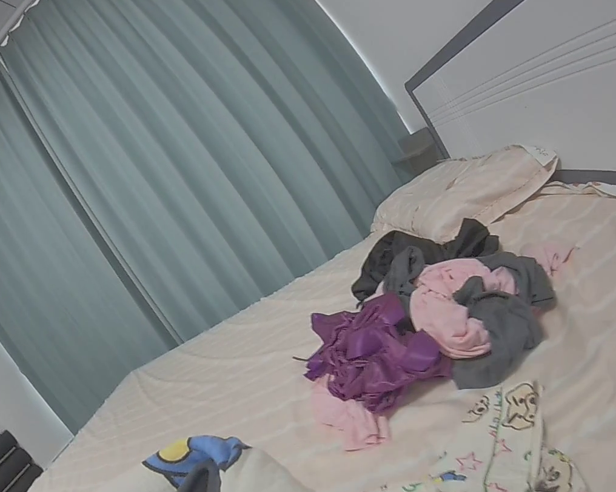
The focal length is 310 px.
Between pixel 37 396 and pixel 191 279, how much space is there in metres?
1.904

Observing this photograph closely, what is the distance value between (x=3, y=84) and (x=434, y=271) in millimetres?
2706

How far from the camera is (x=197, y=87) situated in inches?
60.46

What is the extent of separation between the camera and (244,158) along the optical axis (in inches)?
63.19

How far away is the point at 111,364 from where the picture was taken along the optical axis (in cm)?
176.4

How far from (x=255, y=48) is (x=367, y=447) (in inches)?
70.35

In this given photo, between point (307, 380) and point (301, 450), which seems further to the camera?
point (307, 380)

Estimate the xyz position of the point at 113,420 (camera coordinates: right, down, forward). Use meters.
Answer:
(-0.708, 0.653, 0.906)

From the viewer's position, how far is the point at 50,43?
142.3 centimetres

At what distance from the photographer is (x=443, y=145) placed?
132.8 cm

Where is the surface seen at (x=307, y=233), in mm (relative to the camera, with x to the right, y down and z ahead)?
(0, -65, 1673)

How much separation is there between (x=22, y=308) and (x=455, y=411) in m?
2.657

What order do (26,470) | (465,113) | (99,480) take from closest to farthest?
(99,480)
(465,113)
(26,470)

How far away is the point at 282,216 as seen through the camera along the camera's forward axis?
1657 mm

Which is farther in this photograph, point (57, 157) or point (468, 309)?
point (57, 157)

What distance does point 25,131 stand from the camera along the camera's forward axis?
1.497 meters

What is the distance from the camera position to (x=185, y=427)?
0.640 metres

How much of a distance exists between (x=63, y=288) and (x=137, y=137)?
44.63 inches

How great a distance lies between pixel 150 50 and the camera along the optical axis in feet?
4.871

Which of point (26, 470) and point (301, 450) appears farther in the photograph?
point (26, 470)

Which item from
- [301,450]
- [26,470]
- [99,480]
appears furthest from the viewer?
[26,470]

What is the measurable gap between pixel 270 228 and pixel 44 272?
1590 mm

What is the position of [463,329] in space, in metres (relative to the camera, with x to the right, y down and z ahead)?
(0.216, 0.106, 0.414)
